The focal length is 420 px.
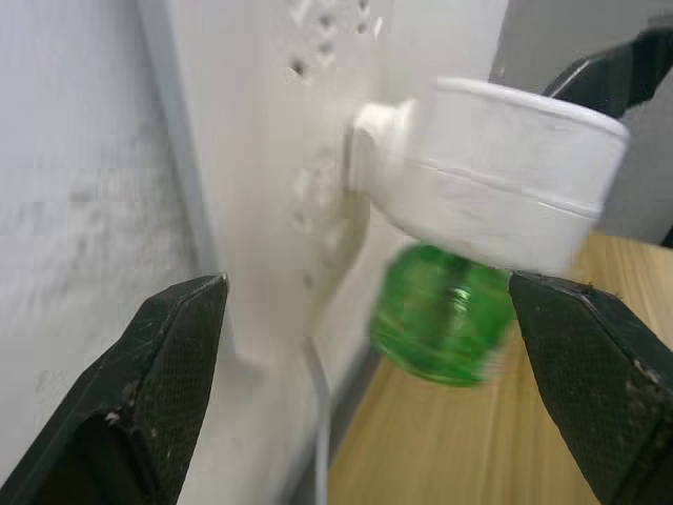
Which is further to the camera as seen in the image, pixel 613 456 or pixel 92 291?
pixel 92 291

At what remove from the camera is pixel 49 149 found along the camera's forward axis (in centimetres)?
7.9

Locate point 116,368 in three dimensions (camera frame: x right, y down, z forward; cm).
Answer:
(-3.3, 1.7, 6.2)

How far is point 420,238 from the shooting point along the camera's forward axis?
10.5 cm

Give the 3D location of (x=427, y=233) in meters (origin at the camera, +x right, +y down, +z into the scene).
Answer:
(0.022, -0.005, 0.102)

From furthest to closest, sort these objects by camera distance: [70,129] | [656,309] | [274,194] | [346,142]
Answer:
[656,309] → [346,142] → [274,194] → [70,129]

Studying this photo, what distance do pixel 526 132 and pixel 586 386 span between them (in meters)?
0.051

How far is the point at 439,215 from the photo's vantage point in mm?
99

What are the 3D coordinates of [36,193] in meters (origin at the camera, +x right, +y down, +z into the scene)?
(-0.057, -0.011, 0.078)

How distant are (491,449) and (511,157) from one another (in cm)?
25.7

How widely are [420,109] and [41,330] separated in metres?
0.098

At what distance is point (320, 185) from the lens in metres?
0.131

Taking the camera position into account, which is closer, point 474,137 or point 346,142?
point 474,137

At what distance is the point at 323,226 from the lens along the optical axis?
0.459 feet

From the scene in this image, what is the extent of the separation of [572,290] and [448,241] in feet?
0.096

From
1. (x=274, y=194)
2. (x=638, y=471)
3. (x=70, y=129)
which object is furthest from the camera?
(x=274, y=194)

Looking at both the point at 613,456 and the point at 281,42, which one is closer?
the point at 613,456

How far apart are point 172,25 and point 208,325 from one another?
0.056 m

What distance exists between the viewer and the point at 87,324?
0.319 ft

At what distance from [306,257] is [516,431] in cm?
24.2

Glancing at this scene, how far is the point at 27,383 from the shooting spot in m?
0.088

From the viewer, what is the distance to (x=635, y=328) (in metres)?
0.068

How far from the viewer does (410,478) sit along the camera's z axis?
0.879ft
